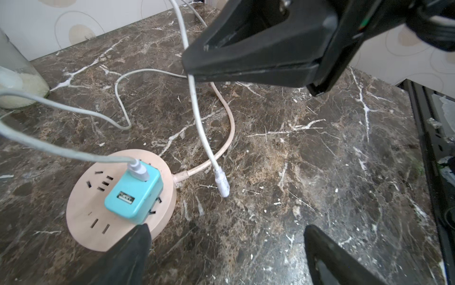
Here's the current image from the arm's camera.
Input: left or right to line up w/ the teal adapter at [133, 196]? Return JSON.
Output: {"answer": "left"}
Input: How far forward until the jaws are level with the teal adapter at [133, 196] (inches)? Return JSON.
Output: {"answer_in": 1.2}
